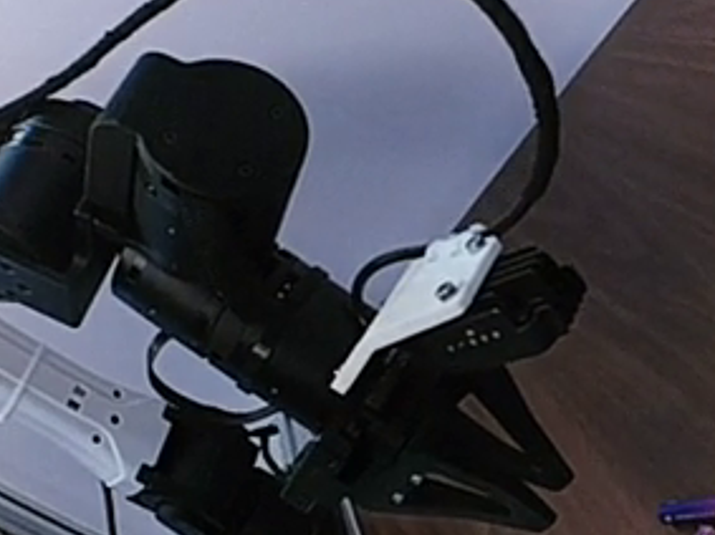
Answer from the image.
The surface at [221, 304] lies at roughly 33 centimetres from the camera.
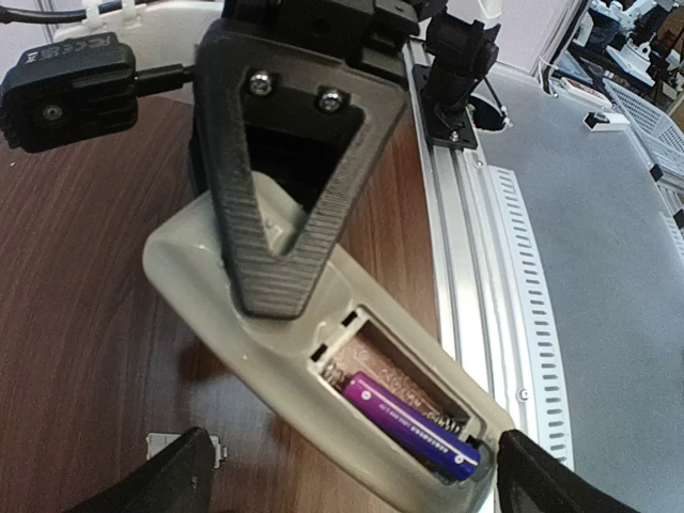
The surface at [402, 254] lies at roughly 33 centimetres from the camera.
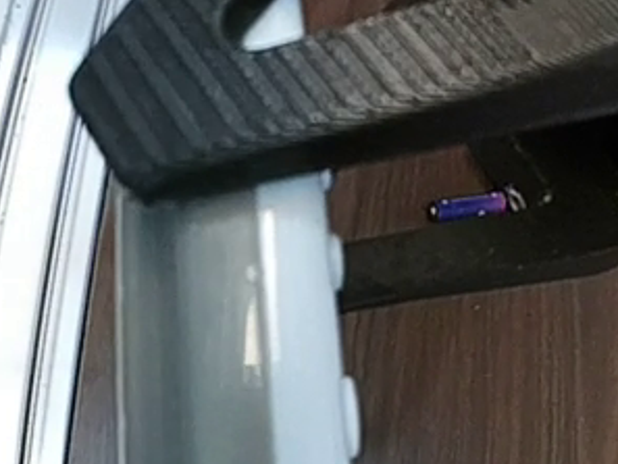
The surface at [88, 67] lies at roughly 6 centimetres from the camera.
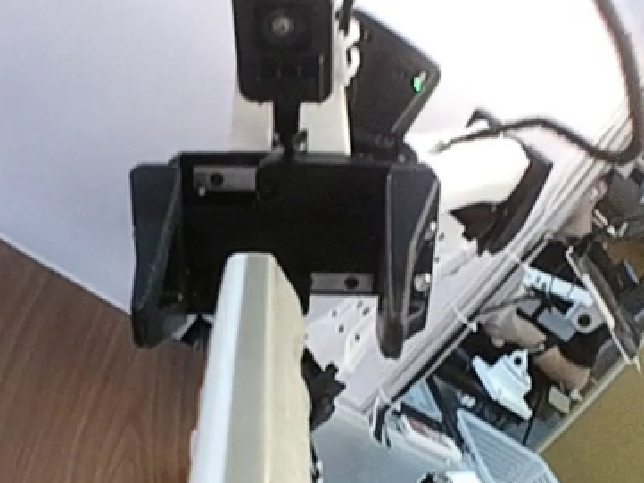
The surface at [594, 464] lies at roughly 261 centimetres from the camera.
